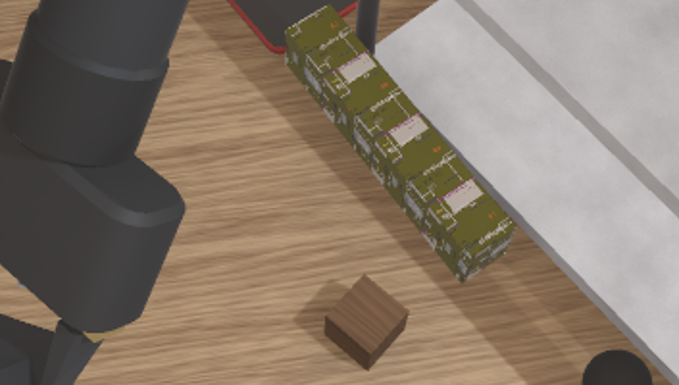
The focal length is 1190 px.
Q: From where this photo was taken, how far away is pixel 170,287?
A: 78 cm
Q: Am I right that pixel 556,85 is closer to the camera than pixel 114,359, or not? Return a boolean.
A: true
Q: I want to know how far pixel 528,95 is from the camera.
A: 83 cm
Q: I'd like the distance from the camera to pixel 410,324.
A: 77 cm
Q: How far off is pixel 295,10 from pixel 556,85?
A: 27 cm
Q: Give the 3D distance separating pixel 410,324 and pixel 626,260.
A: 15 cm
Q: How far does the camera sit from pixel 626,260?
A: 78 cm
